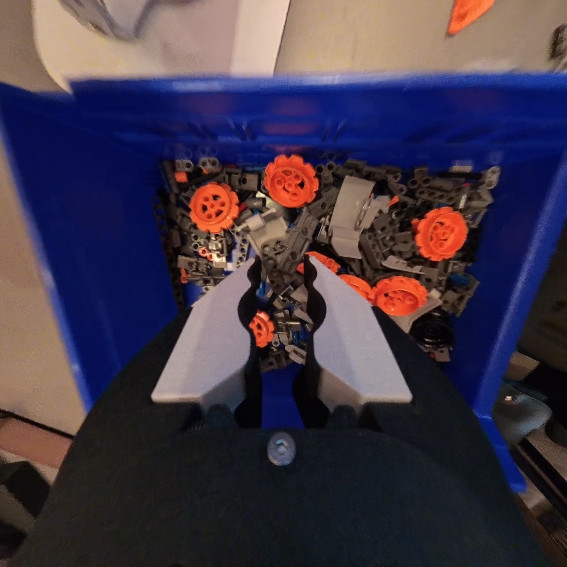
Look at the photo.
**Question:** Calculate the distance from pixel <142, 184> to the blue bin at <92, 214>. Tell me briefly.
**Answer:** ~2.0 inches

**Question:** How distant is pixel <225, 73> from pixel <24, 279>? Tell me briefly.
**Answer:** Somewhere around 10.6 inches.

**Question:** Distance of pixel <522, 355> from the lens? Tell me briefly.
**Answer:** I'd say 9.1 inches.

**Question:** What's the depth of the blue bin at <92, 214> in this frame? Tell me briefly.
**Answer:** Looks like 5.5 inches.

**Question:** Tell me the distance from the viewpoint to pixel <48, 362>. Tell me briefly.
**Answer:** It's about 10.5 inches away.

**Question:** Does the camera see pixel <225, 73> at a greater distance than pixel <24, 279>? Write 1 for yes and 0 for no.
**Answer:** 0

